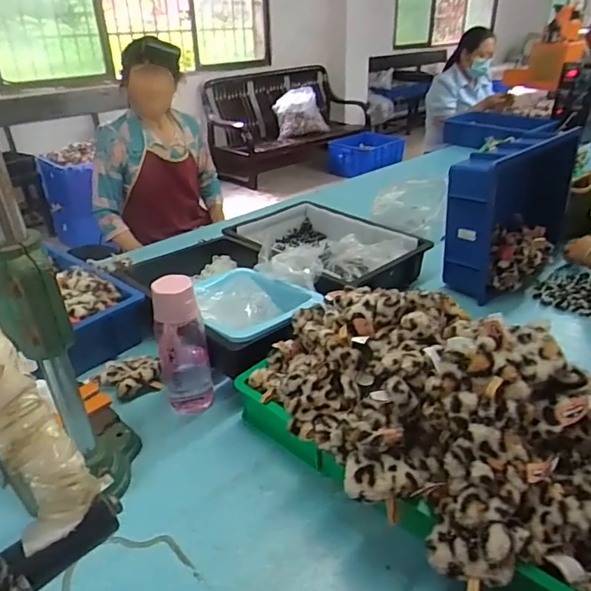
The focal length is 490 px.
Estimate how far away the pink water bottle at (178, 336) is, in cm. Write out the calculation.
Endpoints: (171, 274), (193, 413)
Actual span ≈ 22.3 cm
Apparent span = sqrt((193 - 171)^2 + (413 - 274)^2) = 141 px
Distance from the camera = focal length * actual span / apparent span = 490 * 22.3 / 141 = 77.5 cm
